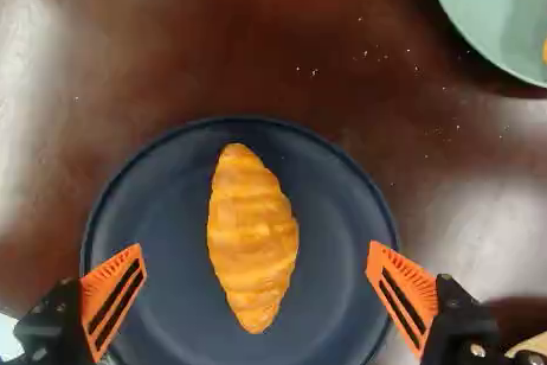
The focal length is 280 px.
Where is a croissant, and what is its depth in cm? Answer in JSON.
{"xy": [252, 230], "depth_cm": 18.4}
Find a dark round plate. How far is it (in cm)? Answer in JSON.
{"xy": [181, 345], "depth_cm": 24.6}
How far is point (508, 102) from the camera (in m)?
0.223
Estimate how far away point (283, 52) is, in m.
0.220
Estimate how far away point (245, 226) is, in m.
0.184
